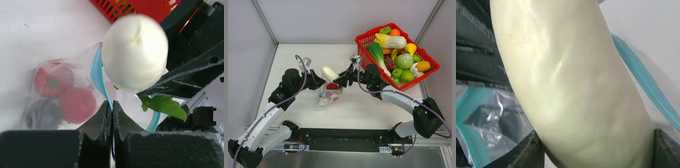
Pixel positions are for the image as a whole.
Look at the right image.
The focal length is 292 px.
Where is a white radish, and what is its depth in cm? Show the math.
Location: (572, 73)
Edges: (513, 90), (614, 44)
Size in pixels = √((614 − 513)² + (90 − 44)²) = 111 px
Actual size ≈ 4.5 cm
Distance = focal length × actual size / size in pixels = 292 × 4.5 / 111 = 11.8 cm
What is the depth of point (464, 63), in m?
0.182
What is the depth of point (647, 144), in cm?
12.9
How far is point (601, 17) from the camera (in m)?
0.118
